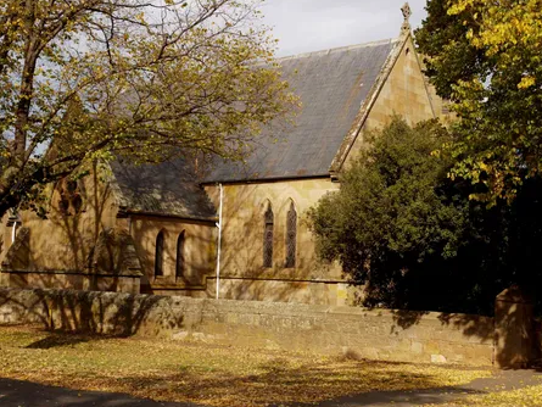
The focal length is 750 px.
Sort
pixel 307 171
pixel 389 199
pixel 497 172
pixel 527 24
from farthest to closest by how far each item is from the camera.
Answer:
pixel 307 171, pixel 389 199, pixel 497 172, pixel 527 24

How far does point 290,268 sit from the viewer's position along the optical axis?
28.8 metres

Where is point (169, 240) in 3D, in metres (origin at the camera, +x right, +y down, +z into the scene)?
(-4.07, 1.49, 30.07)

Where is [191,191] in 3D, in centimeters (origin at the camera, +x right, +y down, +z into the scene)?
(-340, -50, 3207)

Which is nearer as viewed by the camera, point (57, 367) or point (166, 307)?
point (57, 367)

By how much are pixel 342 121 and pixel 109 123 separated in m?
14.0

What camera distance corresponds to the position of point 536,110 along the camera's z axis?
44.1 ft

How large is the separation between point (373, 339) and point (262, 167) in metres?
12.7

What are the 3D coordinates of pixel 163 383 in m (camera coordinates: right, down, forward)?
(-1.82, 3.04, 12.68)

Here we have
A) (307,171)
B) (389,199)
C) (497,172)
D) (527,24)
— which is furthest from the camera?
(307,171)

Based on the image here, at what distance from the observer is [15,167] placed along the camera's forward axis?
15.9m

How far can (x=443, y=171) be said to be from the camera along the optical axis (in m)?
18.1

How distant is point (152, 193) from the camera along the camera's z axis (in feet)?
99.3

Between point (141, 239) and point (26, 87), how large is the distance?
1386cm

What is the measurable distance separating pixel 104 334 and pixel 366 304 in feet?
26.3

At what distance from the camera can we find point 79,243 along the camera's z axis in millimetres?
30289

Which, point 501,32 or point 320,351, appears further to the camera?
point 320,351

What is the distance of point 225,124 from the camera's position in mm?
17098

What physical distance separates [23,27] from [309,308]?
983 centimetres

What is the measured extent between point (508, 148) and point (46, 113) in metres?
9.47

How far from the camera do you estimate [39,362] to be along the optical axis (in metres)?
14.5

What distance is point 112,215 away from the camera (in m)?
28.5

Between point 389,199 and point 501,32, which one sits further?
point 389,199
